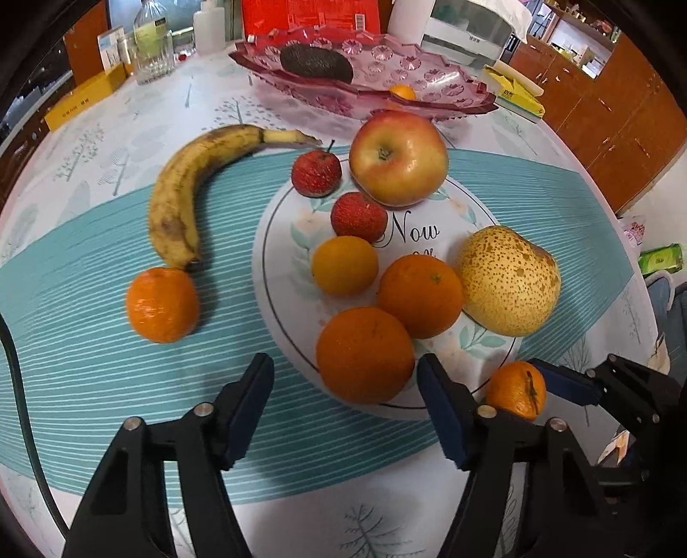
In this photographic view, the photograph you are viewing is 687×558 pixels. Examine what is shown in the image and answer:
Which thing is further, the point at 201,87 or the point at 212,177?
the point at 201,87

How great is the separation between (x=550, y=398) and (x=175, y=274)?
10.20 inches

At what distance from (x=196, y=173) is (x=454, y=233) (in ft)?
0.62

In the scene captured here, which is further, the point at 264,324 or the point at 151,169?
the point at 151,169

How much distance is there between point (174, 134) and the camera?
188mm

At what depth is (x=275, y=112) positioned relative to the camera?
0.703 ft

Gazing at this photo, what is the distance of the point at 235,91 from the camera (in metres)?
0.23

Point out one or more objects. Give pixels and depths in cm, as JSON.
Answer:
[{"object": "white plate", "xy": [284, 241], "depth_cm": 15.8}]

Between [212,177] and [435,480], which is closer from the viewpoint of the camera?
[435,480]

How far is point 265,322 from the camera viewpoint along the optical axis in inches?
5.40

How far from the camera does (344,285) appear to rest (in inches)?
5.14

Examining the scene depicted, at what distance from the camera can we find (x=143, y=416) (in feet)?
0.34

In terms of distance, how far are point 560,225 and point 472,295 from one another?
0.737ft

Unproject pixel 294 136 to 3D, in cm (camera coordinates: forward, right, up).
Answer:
(17.7, -3.7, 11.9)

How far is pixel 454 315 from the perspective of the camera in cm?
12.6

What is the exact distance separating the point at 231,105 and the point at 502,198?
298 mm

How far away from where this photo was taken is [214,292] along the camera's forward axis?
13.8cm

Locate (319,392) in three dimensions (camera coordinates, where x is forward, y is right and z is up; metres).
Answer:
(0.127, -0.012, -0.052)
